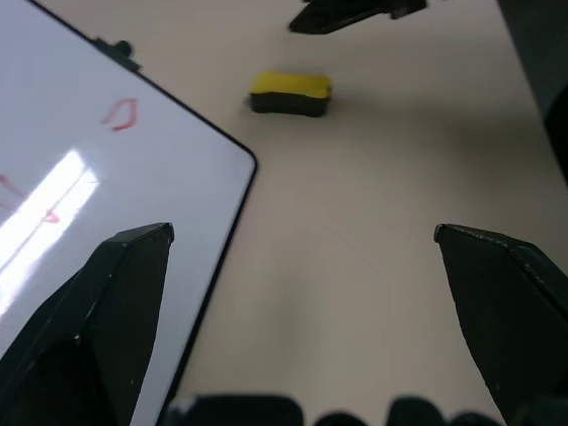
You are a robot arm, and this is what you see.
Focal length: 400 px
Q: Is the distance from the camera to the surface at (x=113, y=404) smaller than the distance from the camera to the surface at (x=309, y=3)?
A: Yep.
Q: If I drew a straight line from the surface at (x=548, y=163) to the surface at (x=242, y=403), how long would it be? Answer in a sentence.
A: That's roughly 320mm.
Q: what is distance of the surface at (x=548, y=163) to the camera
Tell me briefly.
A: About 296mm.
